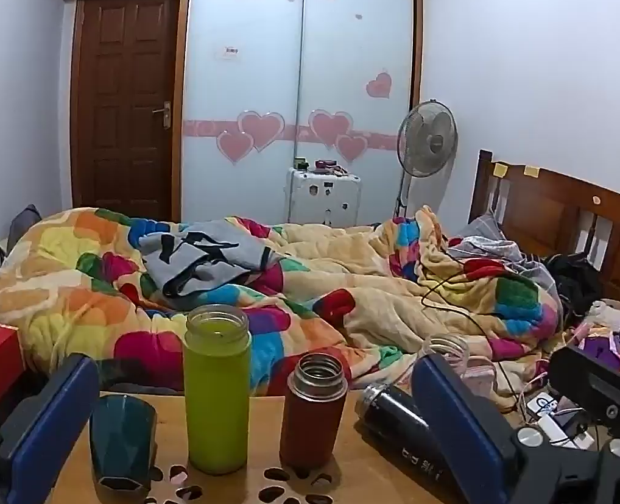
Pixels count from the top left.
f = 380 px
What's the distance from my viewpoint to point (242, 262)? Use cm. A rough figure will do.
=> 92 cm
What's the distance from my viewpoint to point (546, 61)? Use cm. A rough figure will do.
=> 123 cm
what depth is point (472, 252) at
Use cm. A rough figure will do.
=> 98 cm
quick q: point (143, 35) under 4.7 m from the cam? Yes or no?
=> yes
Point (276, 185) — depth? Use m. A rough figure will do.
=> 2.32 m
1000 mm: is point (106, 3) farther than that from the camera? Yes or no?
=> yes
